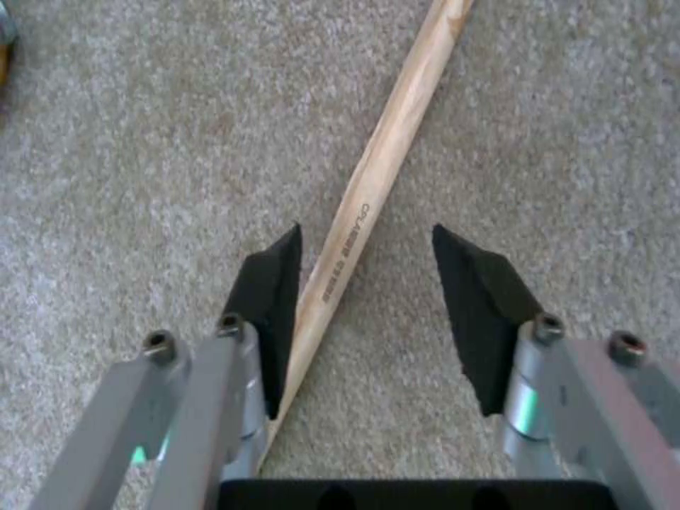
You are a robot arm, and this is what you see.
Check whether pixel 424,244 lies at a greater depth than pixel 239,363. Return a boolean. -> True
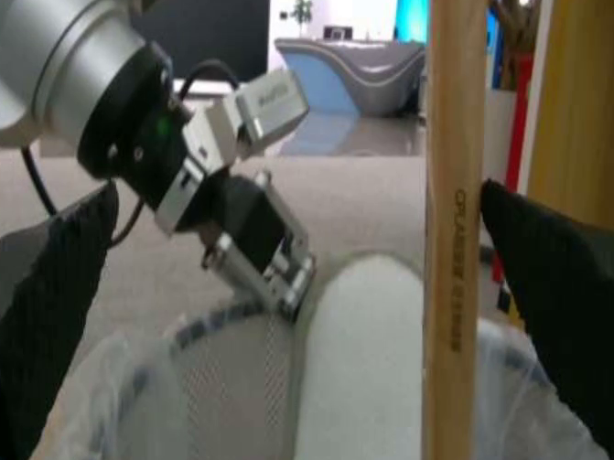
Check whether pixel 24,305 lies at a greater depth than pixel 14,119. Return a boolean. -> False
